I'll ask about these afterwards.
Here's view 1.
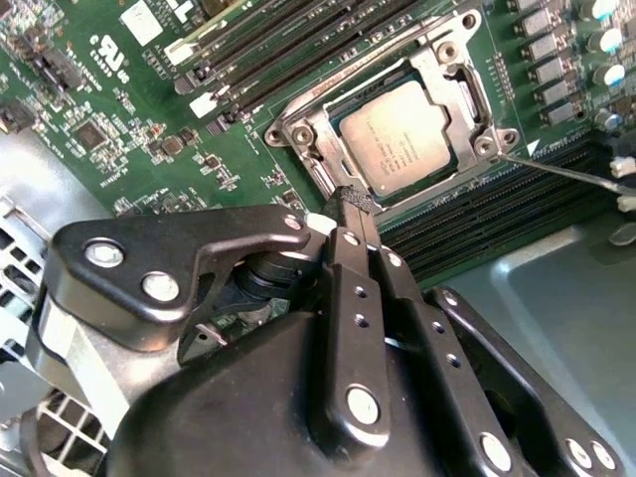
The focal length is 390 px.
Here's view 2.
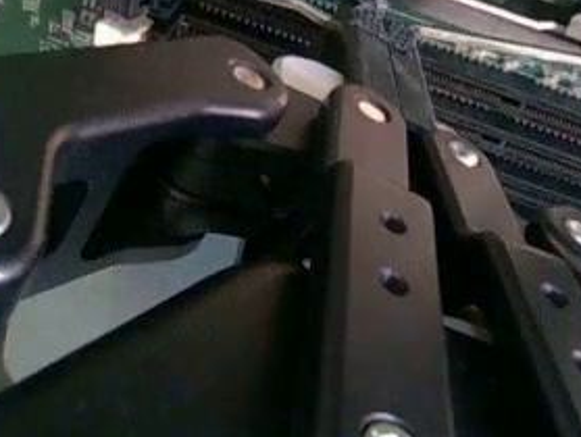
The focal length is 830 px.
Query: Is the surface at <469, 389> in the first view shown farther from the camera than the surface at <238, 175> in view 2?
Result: no
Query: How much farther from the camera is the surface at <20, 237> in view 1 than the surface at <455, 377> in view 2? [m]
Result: 0.132
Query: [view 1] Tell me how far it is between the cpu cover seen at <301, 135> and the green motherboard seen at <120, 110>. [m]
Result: 0.083
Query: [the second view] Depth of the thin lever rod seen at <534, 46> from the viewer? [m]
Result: 0.153
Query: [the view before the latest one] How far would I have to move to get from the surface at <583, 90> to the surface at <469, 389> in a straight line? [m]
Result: 0.162
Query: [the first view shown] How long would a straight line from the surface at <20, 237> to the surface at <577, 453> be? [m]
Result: 0.267
